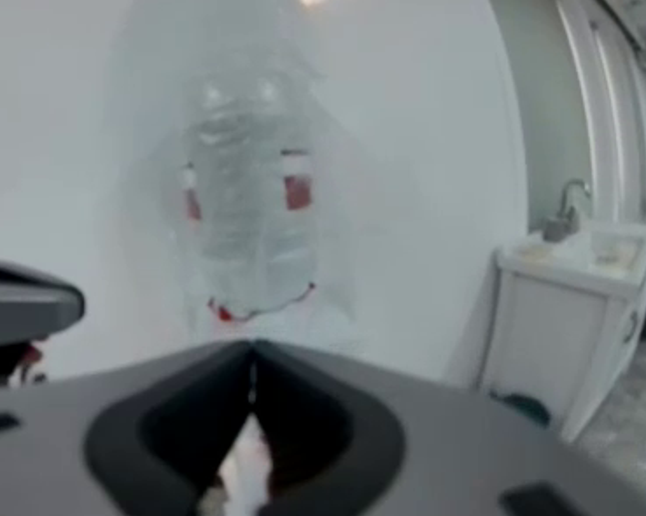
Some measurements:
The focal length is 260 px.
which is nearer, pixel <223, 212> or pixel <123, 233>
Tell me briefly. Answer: Pixel <223, 212> is nearer.
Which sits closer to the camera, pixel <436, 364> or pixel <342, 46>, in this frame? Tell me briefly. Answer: Closer: pixel <342, 46>
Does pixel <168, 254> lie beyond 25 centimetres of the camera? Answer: yes
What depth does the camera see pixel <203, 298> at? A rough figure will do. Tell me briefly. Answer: Approximately 64 centimetres.
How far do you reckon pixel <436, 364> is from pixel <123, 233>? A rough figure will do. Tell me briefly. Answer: Straight line: 115 centimetres.
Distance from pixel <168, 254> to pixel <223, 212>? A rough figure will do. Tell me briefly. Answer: That's roughly 31 centimetres.
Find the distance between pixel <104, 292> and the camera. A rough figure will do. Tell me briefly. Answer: It's 54 centimetres away.
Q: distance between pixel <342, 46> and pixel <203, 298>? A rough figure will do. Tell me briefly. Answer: Estimated: 80 centimetres.
